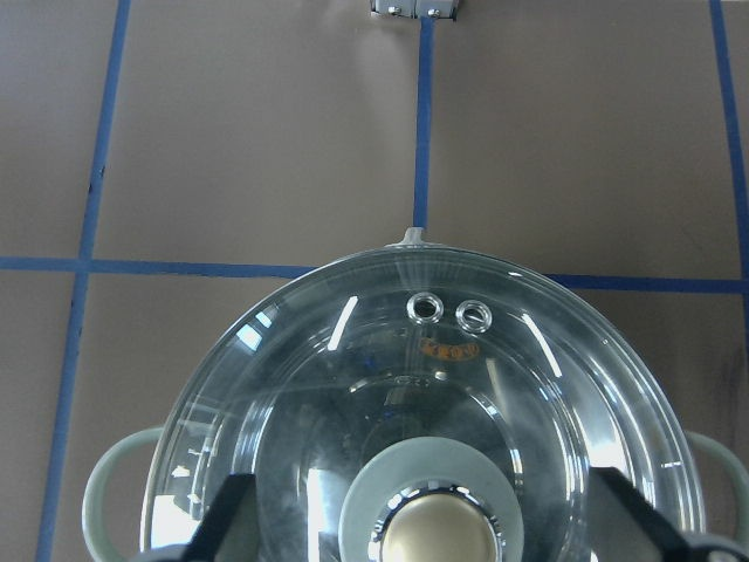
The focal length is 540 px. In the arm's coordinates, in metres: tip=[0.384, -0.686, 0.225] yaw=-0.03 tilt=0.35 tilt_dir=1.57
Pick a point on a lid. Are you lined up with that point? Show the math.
Lid: pixel (423, 330)
Going straight down, the gripper lands at: (412, 469)
Offset right in the image: about 0.010 m
Offset up in the image: about 0.062 m
Image right, in the arm's axes = (cos(yaw), sin(yaw)) = (cos(-0.03), sin(-0.03)) = (1.000, -0.030)
Image up, in the arm's axes = (-sin(yaw), cos(yaw)) = (0.030, 1.000)
Move = offset right * image right + offset up * image up = 0.010 * (1.000, -0.030) + 0.062 * (0.030, 1.000) = (0.012, 0.062) m
New position = tip + move = (0.384, -0.686) + (0.012, 0.062) = (0.396, -0.624) m
Length of the move = sqrt(0.012^2 + 0.062^2) = 0.063 m
Lined up (within 0.02 m)? 0.063 >= 0.02, so no
